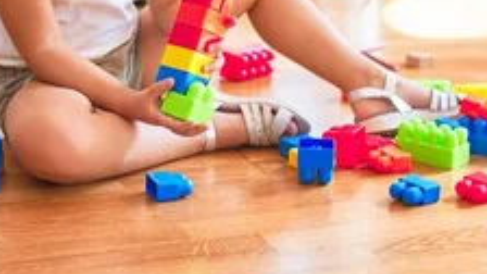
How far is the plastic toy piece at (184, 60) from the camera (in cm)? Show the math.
Edges: (162, 54), (211, 66)
Physical span ≈ 5.8 cm
Span in pixels = √((211 − 162)² + (66 − 54)²) = 50 px
Focal length ≈ 1270 px
Depth = focal length × physical span / span in pixels = 1270 × 5.8 / 50 = 147.3 cm
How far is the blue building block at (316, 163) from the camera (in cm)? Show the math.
Edges: (315, 137), (315, 185)
Physical span ≈ 6.1 cm
Span in pixels = 185 − 137 = 48 px
Depth = focal length × physical span / span in pixels = 1270 × 6.1 / 48 = 161.4 cm
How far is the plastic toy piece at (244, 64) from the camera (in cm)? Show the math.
Edges: (221, 67), (273, 61)
Physical span ≈ 9.1 cm
Span in pixels = √((273 − 221)² + (67 − 61)²) = 52 px
Depth = focal length × physical span / span in pixels = 1270 × 9.1 / 52 = 222.2 cm
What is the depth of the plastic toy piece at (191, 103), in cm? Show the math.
Edges: (161, 103), (216, 103)
Physical span ≈ 6.3 cm
Span in pixels = 216 − 161 = 55 px
Depth = focal length × physical span / span in pixels = 1270 × 6.3 / 55 = 145.5 cm
